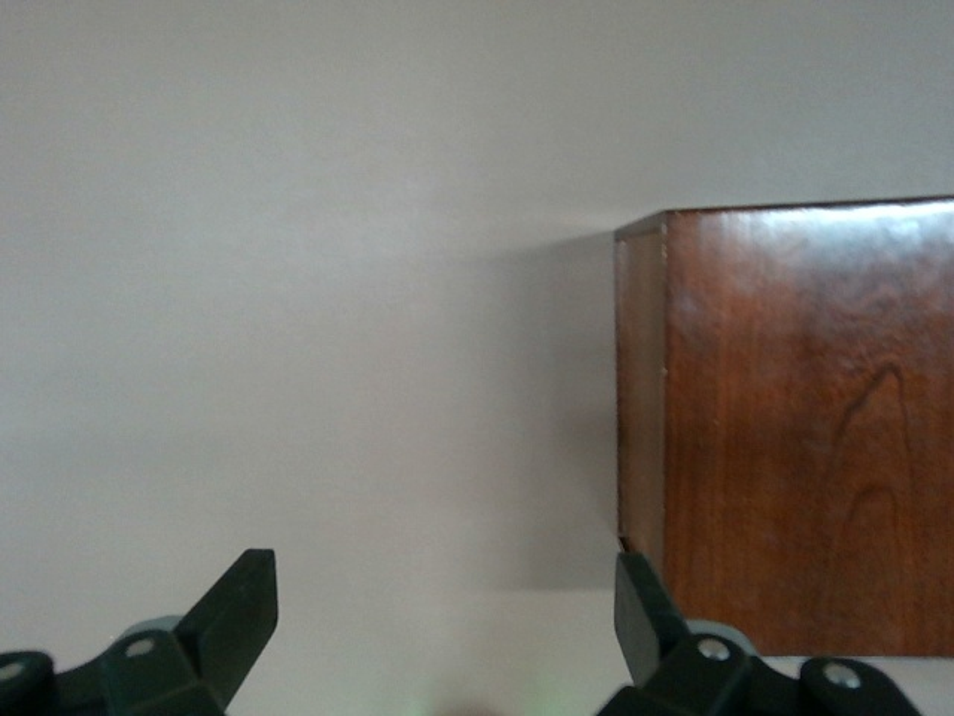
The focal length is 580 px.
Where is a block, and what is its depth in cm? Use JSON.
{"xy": [786, 331], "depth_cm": 40.4}
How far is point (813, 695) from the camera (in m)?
0.094
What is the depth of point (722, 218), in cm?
39.5
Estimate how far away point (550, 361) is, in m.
0.632
